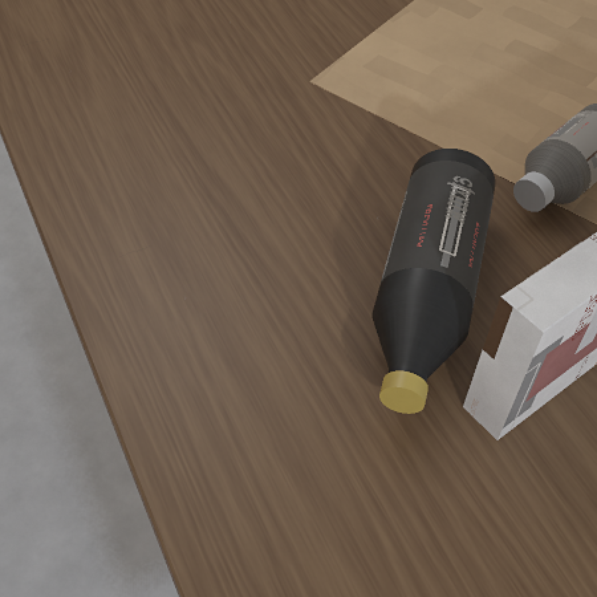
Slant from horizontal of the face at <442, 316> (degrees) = 38
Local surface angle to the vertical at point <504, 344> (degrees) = 0
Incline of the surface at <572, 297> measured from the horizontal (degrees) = 0
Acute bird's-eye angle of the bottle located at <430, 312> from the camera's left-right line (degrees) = 74
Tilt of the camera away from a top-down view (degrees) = 38
